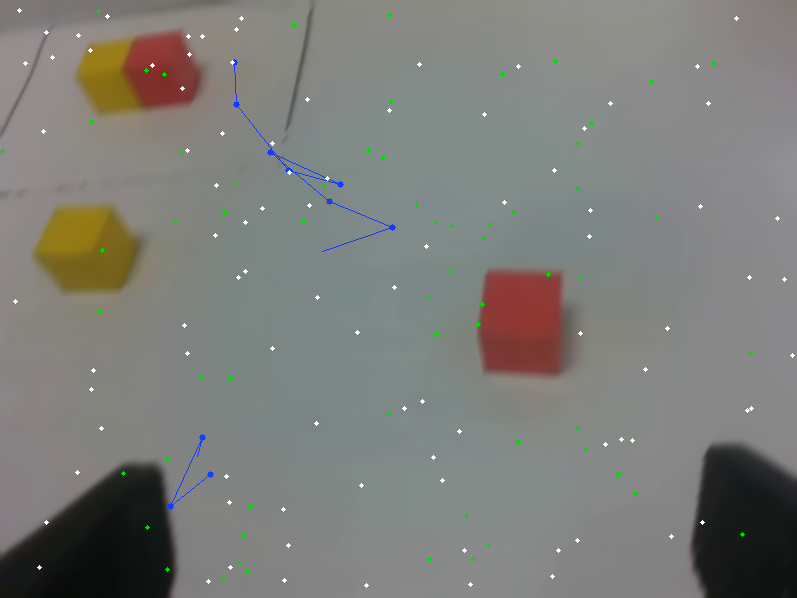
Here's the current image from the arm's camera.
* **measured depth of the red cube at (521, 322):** 0.370 meters
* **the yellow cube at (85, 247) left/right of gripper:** left
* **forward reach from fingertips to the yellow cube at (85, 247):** 0.346 meters
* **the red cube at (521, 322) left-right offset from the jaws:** right: 0.058 meters
